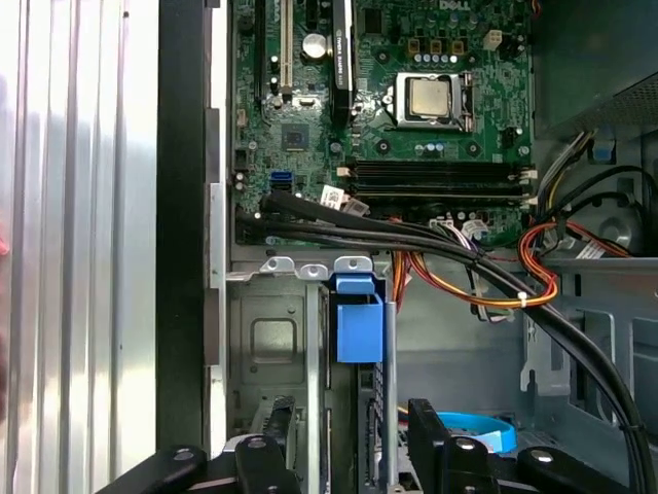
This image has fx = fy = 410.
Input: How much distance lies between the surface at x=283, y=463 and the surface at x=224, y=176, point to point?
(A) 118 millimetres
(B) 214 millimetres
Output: A
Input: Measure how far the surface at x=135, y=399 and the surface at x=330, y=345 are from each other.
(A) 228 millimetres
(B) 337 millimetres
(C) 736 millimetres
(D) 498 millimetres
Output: A
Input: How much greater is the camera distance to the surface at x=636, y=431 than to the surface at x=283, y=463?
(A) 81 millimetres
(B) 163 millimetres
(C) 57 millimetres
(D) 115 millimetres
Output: D
